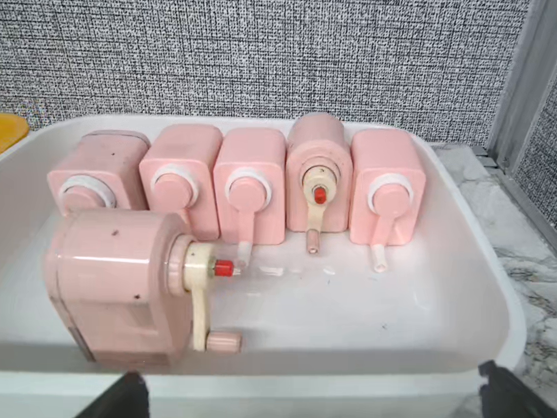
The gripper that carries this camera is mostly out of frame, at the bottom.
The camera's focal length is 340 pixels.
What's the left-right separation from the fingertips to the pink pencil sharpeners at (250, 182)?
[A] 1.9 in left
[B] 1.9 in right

[A]

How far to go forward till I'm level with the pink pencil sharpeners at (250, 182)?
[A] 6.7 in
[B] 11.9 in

[A]

